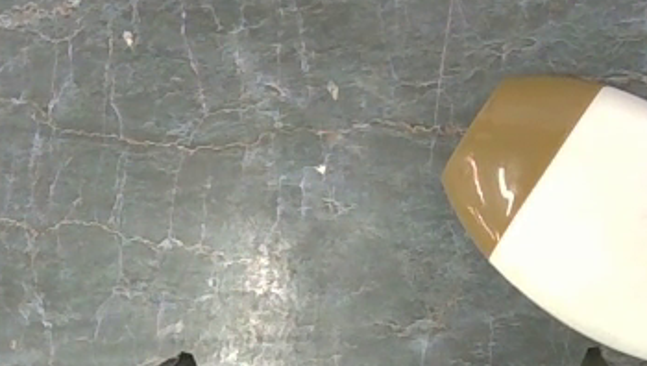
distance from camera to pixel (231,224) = 0.256 m
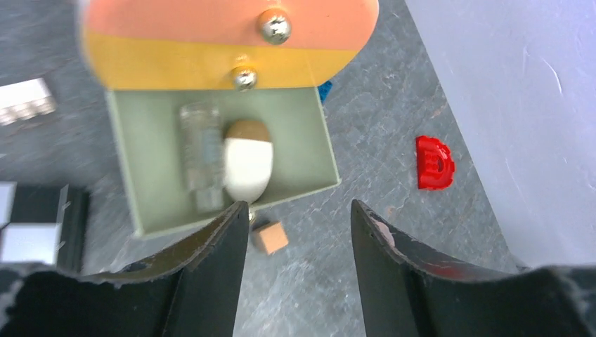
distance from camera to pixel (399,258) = 0.079 m
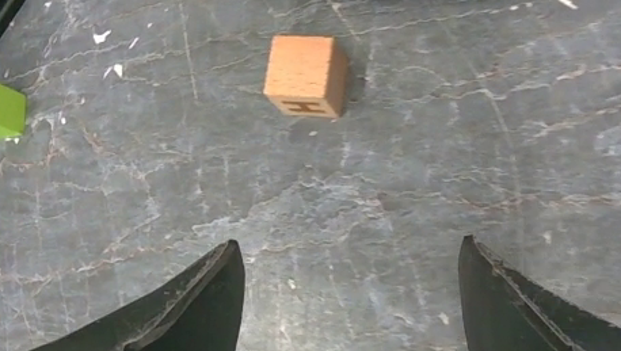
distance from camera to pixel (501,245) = 0.254 m
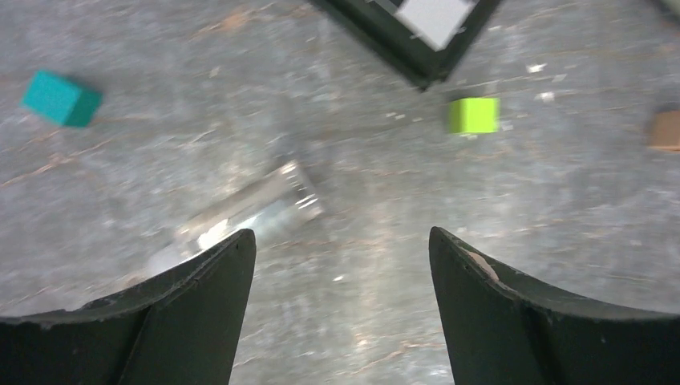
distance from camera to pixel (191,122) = 0.240 m
